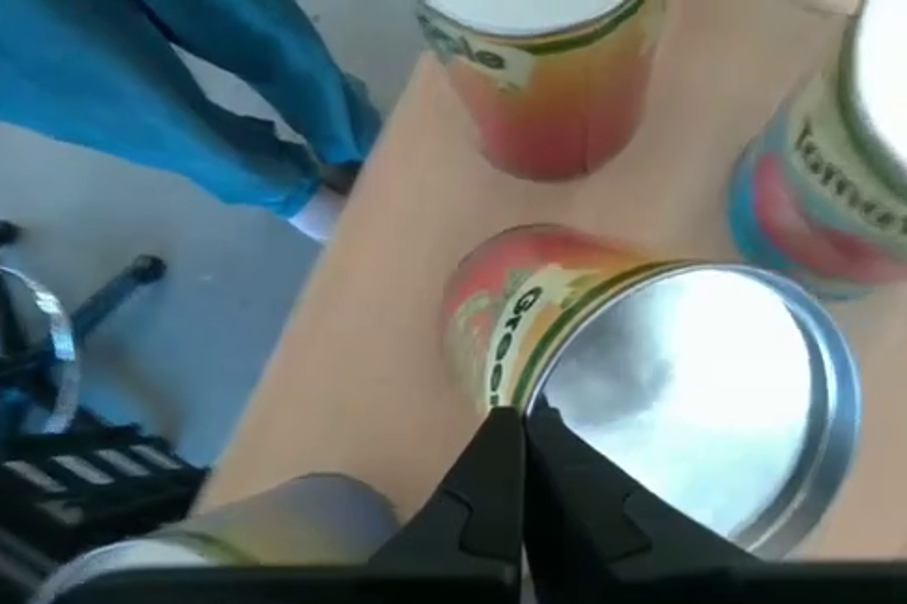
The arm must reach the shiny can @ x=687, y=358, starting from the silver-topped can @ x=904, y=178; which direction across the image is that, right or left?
Left
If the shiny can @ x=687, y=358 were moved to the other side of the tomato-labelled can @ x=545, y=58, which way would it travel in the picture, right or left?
Left
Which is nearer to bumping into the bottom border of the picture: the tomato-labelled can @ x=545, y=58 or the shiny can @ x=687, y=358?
The shiny can
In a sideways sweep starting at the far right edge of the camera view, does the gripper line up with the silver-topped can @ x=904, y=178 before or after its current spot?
Before
